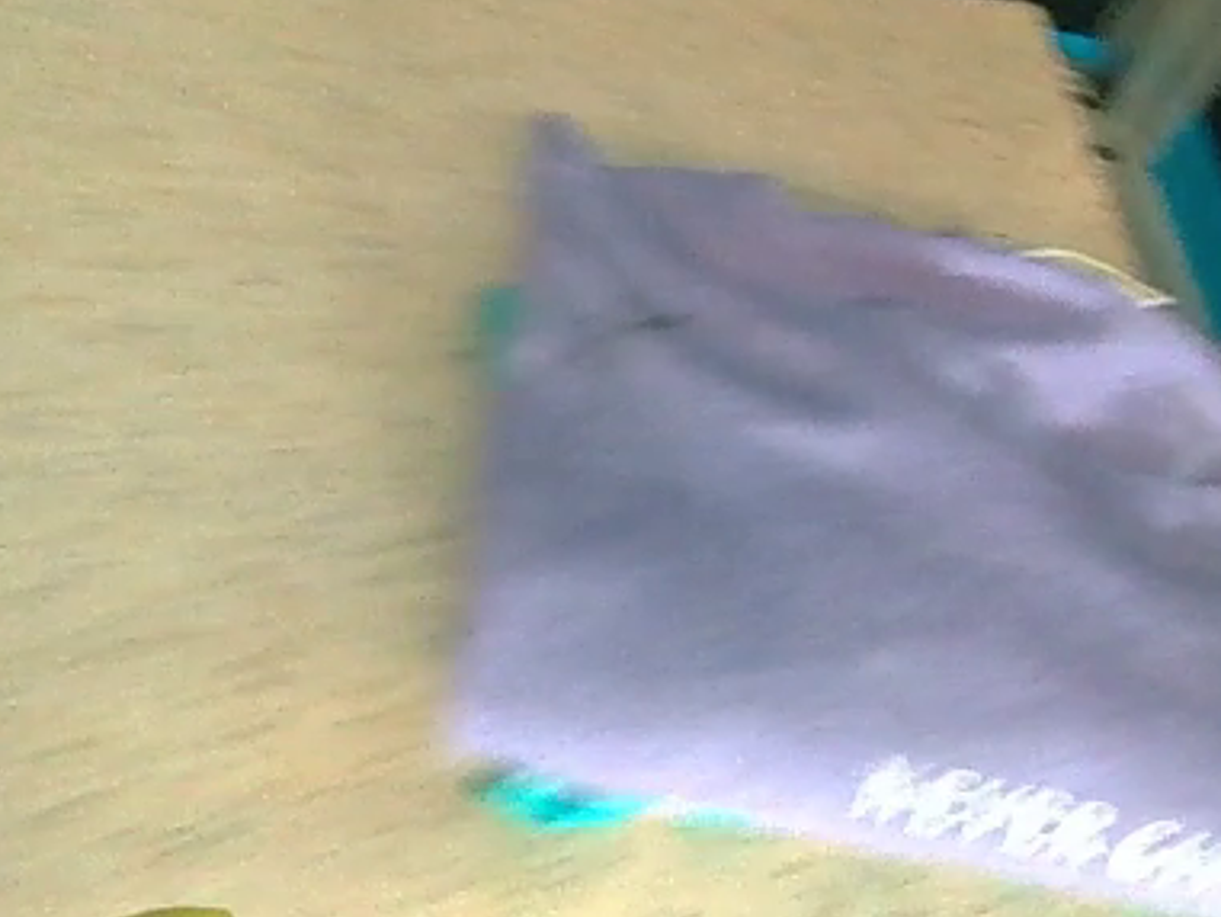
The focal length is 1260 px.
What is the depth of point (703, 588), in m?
0.247
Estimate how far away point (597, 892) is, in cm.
29.3
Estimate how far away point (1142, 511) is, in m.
0.294
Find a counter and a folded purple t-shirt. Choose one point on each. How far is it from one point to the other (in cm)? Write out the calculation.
Counter: pixel (84, 370), depth: about 31.7 cm
Folded purple t-shirt: pixel (946, 591), depth: about 26.0 cm
Difference in the image plane: about 21.8 cm
Depth difference = 31.7 - 26.0 = 5.7 cm
Distance = sqrt(difference in the image plane^2 + depth difference^2) = sqrt(21.8^2 + 5.7^2) = 22.5 cm
